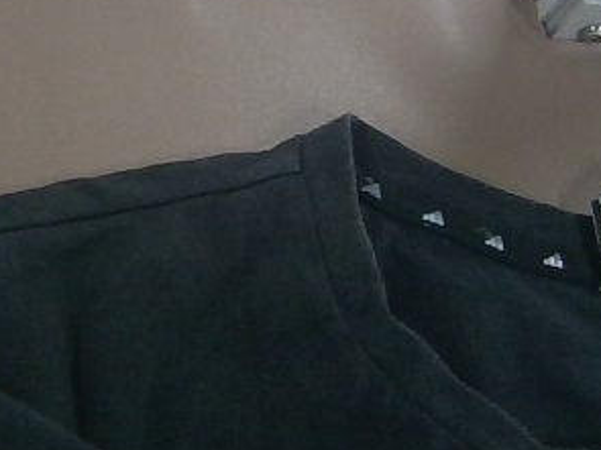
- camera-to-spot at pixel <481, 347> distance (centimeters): 28.3
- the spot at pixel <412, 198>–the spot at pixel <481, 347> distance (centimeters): 4.9
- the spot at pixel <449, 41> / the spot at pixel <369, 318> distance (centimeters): 11.2
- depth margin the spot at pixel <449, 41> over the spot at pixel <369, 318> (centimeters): 5.8
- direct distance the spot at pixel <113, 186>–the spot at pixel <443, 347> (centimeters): 10.5
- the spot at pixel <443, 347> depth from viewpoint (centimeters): 27.9
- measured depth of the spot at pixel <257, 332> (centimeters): 26.2
